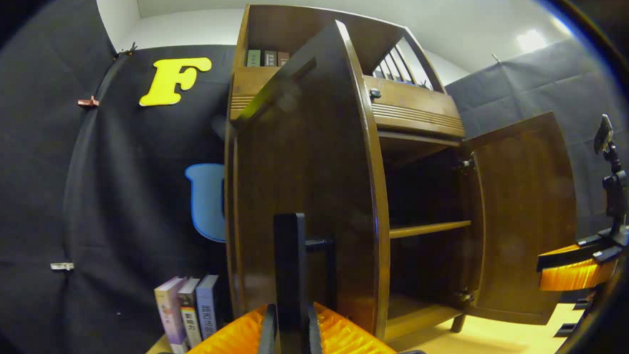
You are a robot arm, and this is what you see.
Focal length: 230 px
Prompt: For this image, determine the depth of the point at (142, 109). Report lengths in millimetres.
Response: Around 694 mm.

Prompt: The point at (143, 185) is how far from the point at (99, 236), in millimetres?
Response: Straight line: 291 mm.

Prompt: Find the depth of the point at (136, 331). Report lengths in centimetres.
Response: Around 48 cm.

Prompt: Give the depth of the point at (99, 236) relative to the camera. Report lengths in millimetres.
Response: 522 mm, roughly.

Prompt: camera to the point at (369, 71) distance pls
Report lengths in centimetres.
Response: The camera is 97 cm from the point at (369, 71).

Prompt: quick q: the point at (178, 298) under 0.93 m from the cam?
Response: yep

